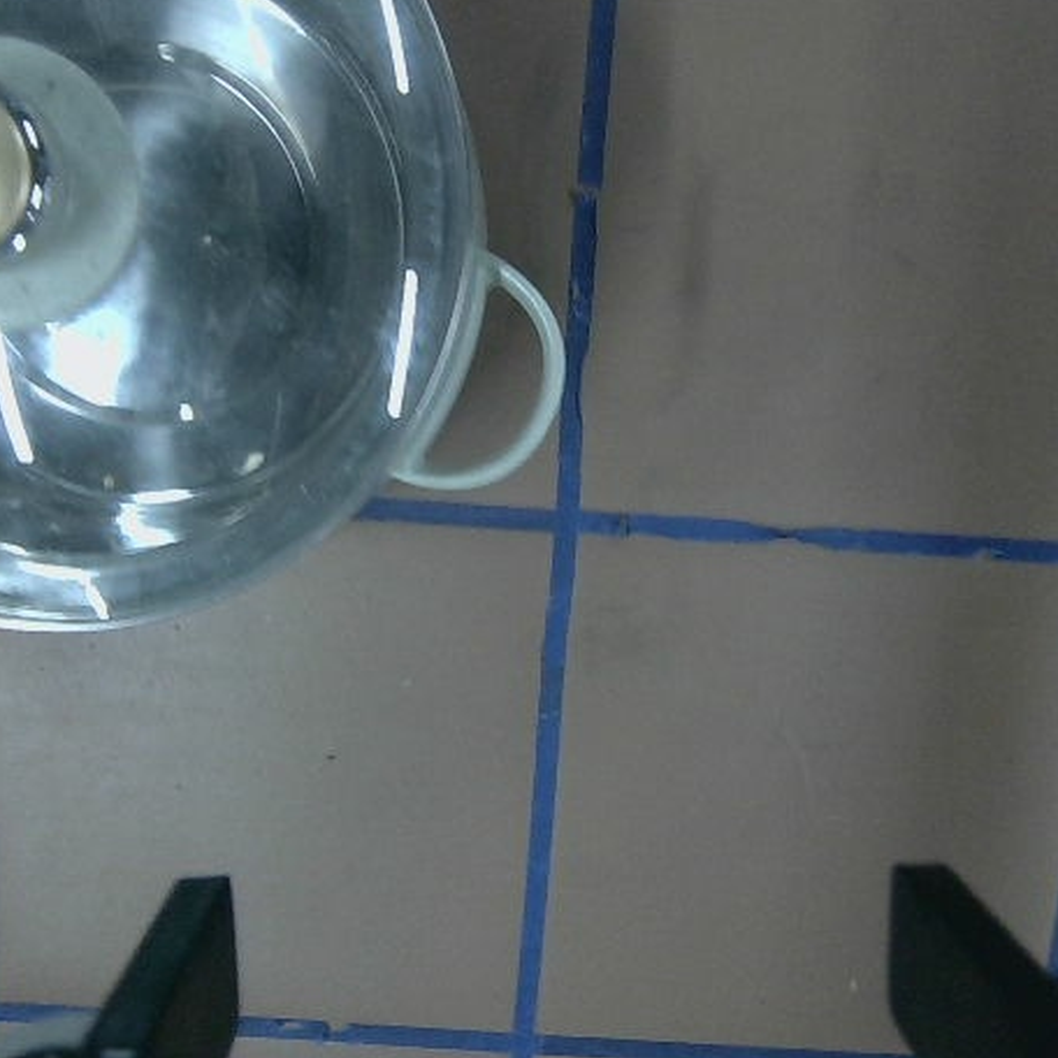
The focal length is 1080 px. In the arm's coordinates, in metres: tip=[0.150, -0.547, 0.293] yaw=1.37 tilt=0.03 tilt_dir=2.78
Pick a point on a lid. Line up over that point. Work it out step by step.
Lid: pixel (193, 386)
Spot straight below the gripper: (503, 583)
Error right in the image ≈ -0.113 m
Error up in the image ≈ 0.083 m
Image right, in the arm's axes = (cos(yaw), sin(yaw)) = (cos(1.37), sin(1.37)) = (0.199, 0.980)
Image up, in the arm's axes = (-sin(yaw), cos(yaw)) = (-0.980, 0.199)
Move = error right × image right + error up × image up = -0.113 × (0.199, 0.980) + 0.083 × (-0.980, 0.199) = (-0.104, -0.094) m
New position = tip + move = (0.150, -0.547) + (-0.104, -0.094) = (0.046, -0.641) m
Length of the move = √((-0.104)² + (-0.094)²) = 0.140 m
Lined up to begin with (within 0.02 m)? 0.140 ≥ 0.02, so no
